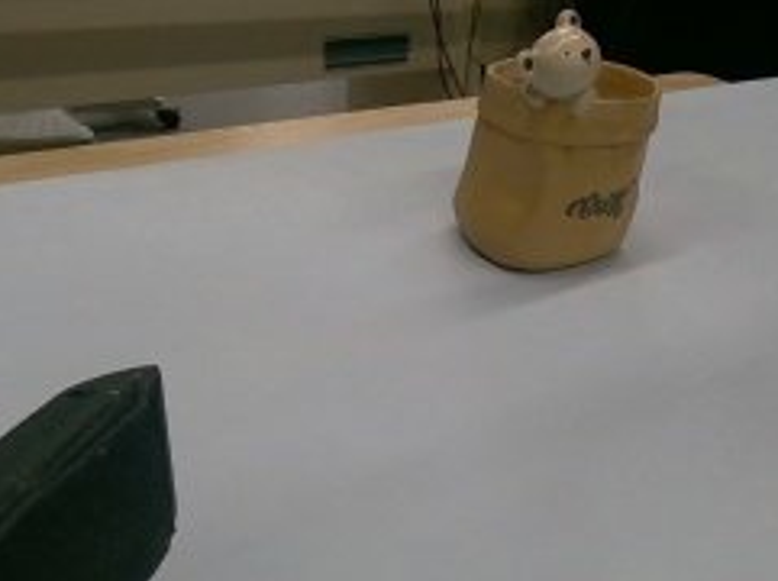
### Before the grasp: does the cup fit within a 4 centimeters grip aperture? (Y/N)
N

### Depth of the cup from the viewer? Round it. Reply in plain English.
I'd say 29 centimeters.

